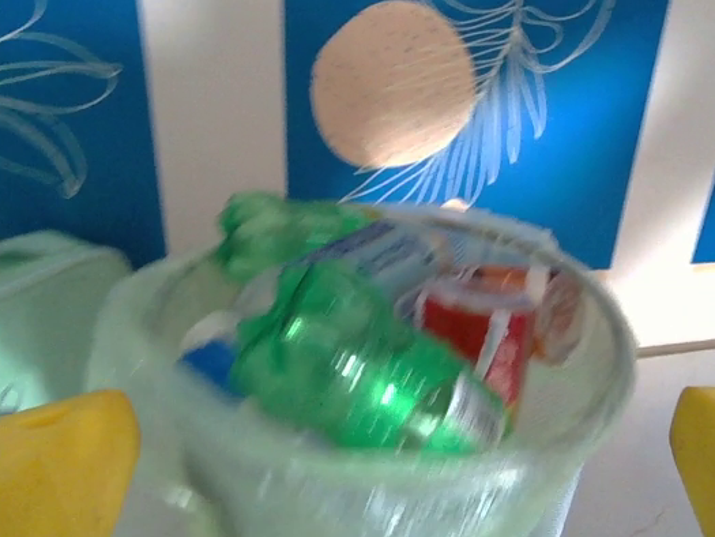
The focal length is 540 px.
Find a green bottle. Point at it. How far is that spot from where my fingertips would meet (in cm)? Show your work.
Where the fingertips would meet: pixel (403, 416), depth: about 9.4 cm
Green bottle: pixel (331, 364), depth: about 18.6 cm
Ahead = object depth - fingertip depth = 18.6 - 9.4 = 9.2 cm
Right of the fingertips: about -2.3 cm
Down from the fingertips: about 1.6 cm
Straight-line distance = sqrt(ahead^2 + right^2 + down^2) = sqrt(9.2^2 + (-2.3)^2 + 1.6^2) = 9.6 cm
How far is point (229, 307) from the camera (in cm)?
32.0
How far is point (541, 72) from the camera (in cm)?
57.8
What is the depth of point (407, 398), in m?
0.193
